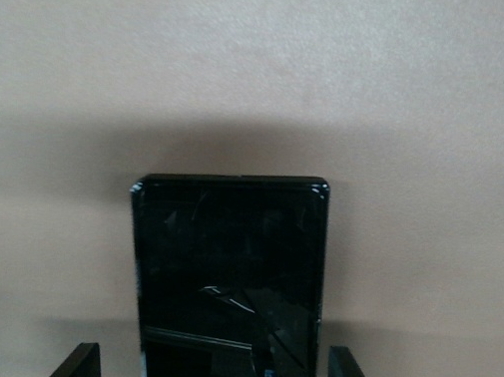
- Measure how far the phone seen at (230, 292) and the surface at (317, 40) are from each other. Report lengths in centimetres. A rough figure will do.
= 9
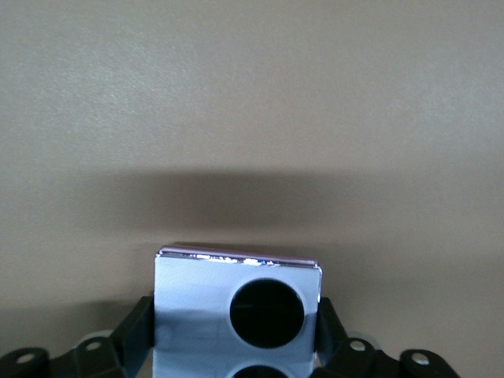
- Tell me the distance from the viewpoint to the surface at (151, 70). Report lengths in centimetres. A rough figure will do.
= 14
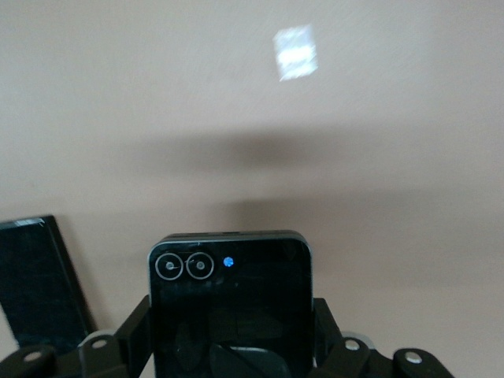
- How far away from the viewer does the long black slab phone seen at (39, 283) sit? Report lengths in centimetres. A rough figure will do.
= 26
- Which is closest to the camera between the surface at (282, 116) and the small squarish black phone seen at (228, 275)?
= small squarish black phone seen at (228, 275)
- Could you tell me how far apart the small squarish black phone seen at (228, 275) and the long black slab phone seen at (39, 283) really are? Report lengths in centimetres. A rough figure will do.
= 22
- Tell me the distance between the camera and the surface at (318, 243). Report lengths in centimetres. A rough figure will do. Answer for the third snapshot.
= 25
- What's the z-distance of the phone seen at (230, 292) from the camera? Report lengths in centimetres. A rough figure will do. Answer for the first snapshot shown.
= 14
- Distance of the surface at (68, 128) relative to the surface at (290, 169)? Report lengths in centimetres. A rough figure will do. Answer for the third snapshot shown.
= 17
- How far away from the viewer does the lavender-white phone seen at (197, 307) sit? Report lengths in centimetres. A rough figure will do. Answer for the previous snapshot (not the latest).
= 13
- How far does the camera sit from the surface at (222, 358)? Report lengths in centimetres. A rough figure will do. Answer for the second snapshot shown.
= 13
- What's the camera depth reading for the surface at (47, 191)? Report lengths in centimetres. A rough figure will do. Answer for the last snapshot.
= 25
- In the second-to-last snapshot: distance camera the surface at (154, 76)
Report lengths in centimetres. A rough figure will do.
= 14
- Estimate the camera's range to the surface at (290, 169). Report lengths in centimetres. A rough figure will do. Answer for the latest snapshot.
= 23
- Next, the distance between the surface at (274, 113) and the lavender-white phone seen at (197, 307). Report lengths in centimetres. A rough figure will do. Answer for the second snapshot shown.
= 10
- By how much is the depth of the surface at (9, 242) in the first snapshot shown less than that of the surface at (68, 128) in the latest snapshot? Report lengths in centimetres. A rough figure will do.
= 9
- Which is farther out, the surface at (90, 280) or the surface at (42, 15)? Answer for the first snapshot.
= surface at (90, 280)
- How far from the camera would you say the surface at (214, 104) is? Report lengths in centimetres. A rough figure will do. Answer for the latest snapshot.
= 22
